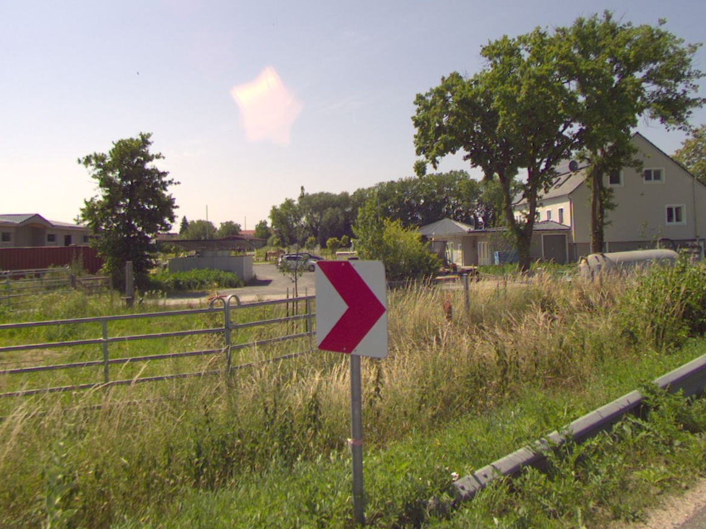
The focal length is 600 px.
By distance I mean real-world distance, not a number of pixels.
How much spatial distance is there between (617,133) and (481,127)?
7557 millimetres

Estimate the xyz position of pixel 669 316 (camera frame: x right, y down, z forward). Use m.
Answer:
(4.84, 0.74, 9.82)

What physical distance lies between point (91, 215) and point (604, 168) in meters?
34.7

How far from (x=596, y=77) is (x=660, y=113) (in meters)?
6.23

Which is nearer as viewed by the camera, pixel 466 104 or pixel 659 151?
pixel 466 104

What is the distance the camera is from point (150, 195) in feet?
110

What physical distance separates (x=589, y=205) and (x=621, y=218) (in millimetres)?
2629

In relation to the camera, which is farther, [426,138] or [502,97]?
[426,138]

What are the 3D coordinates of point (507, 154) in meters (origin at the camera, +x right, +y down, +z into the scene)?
(10.07, -6.98, 40.25)

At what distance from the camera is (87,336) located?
53.9 ft

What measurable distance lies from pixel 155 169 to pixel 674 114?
3121 cm

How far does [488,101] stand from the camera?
39.5 metres

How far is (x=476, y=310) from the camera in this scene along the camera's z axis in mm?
11883

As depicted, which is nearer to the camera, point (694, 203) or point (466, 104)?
point (466, 104)

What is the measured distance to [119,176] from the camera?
107 ft

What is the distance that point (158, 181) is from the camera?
108 feet

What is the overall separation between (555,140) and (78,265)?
96.7 ft

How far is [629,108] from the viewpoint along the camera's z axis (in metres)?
34.1

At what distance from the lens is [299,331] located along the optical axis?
1659 centimetres

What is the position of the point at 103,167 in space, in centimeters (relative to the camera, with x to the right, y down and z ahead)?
(-1403, -519, 3264)

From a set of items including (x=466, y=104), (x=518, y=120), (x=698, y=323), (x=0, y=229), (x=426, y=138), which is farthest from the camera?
(x=0, y=229)

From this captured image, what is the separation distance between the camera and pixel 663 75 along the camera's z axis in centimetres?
4172

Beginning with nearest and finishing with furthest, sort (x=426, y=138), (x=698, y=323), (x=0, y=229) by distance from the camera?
(x=698, y=323) → (x=426, y=138) → (x=0, y=229)
